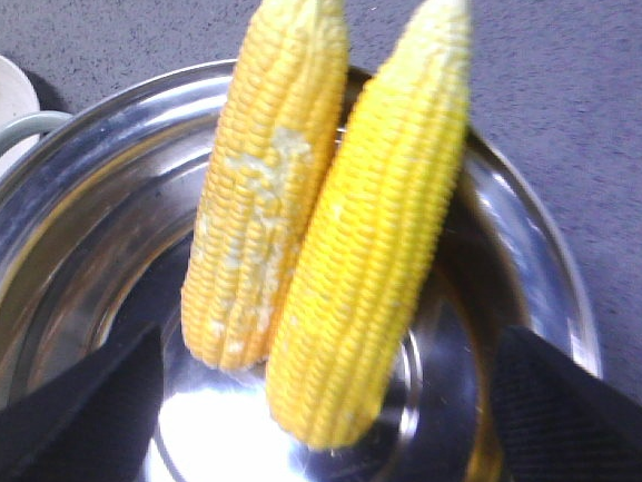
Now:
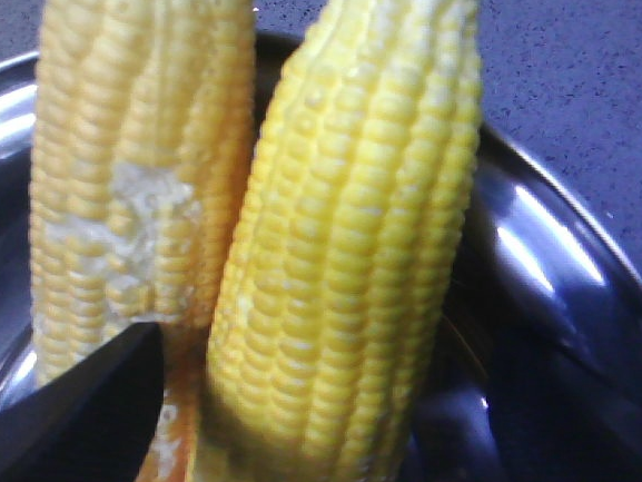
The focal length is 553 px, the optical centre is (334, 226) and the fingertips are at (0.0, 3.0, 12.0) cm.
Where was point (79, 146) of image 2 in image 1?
[257, 115]
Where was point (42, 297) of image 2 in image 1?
[215, 203]
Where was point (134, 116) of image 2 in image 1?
[289, 102]
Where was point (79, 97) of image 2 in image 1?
[262, 90]
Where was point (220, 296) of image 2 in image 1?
[317, 210]
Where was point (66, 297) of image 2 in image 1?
[231, 203]
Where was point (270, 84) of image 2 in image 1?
[353, 95]
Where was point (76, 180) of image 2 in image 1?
[252, 134]
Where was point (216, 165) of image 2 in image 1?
[322, 135]
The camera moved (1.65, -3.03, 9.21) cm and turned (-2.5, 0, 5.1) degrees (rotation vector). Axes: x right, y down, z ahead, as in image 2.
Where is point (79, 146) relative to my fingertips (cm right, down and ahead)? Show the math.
Match in image 1: (257, 115)
Lens distortion: small
With the camera's turn undone = (257, 115) rotated by (2.5, 0, -5.1) degrees = (246, 97)
Parallax in x = 246 − 79 = 167 px
Pixels from centre = 246 − 334 = -88 px
Depth = (focal length × move right − pixels from centre × move ahead) ÷ parallax = (553 × 1.65 − (-88) × 9.21) ÷ 167 = (912.45 − (-810.48)) ÷ 167 = 1722.93 ÷ 167 = 10.3 cm
Right of the camera = (x − centre x) × depth ÷ focal length = (79 − 334) × 10.3 ÷ 553 = -4.7 cm
Down from the camera = (y − centre y) × depth ÷ focal length = (146 − 226) × 10.3 ÷ 553 = -1.5 cm
From the fingertips = (right, down, depth) − fingertips = (-4.7, -1.5, 10.3) − (0.0, 3.0, 12.0) = (-4.7, -4.5, -1.7) cm
Would closing now pinch that exact spot? no
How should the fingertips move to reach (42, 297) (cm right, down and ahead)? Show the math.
Match in image 1: (215, 203)
Lens distortion: small
With the camera's turn undone = (215, 203) rotated by (2.5, 0, -5.1) degrees = (212, 190)
Parallax in x = 212 − 42 = 170 px
Pixels from centre = 212 − 334 = -122 px
Depth = (focal length × move right − pixels from centre × move ahead) ÷ parallax = (553 × 1.65 − (-122) × 9.21) ÷ 170 = (912.45 − (-1123.62)) ÷ 170 = 2036.07 ÷ 170 = 12.0 cm
Right of the camera = (x − centre x) × depth ÷ focal length = (42 − 334) × 12.0 ÷ 553 = -6.3 cm
Down from the camera = (y − centre y) × depth ÷ focal length = (297 − 226) × 12.0 ÷ 553 = 1.5 cm
From the fingertips = (right, down, depth) − fingertips = (-6.3, 1.5, 12.0) − (0.0, 3.0, 12.0) = (-6.3, -1.5, 0.0) cm
Would closing now pinch that exact spot? no
